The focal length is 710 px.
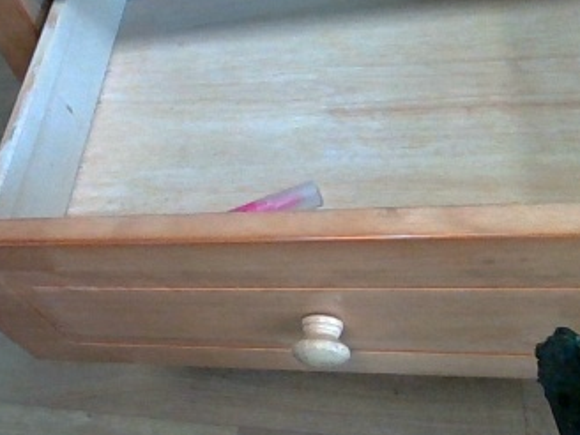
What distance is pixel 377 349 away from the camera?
1.157ft

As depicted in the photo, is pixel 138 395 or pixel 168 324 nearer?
pixel 168 324

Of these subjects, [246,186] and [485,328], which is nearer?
[485,328]

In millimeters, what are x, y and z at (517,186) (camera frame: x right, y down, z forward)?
(116, -17, 385)

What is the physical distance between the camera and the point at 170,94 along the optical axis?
459 mm

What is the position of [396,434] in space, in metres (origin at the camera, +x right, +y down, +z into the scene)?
(0.088, 0.183, 0.623)

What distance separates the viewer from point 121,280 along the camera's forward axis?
0.31m

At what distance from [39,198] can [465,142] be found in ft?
0.79

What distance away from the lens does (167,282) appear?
30.6cm

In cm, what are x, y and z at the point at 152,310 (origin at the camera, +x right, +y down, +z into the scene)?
(-6.6, 4.5, 33.5)

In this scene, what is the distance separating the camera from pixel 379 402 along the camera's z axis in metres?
0.64

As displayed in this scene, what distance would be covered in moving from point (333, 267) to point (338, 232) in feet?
0.08

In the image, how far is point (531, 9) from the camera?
1.455 feet

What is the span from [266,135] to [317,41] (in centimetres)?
8.0

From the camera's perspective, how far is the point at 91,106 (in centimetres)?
45.4

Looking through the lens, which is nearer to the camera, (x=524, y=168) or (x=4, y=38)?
(x=524, y=168)

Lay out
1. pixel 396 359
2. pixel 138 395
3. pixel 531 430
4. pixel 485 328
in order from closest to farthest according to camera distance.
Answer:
pixel 485 328, pixel 396 359, pixel 531 430, pixel 138 395

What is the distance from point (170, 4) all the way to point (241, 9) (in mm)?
56

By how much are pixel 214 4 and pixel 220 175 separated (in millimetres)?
151

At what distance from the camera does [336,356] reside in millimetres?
311

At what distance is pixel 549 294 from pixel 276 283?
10.5cm

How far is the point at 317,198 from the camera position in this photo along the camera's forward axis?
38.9 centimetres

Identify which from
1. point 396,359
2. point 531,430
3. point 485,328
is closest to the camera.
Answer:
point 485,328
